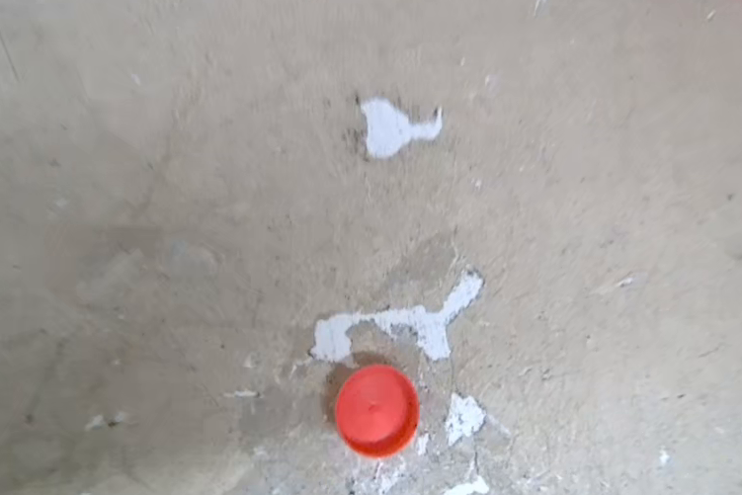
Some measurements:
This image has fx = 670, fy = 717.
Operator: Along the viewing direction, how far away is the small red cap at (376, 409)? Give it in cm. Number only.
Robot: 21.2
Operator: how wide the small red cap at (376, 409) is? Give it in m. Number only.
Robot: 0.027
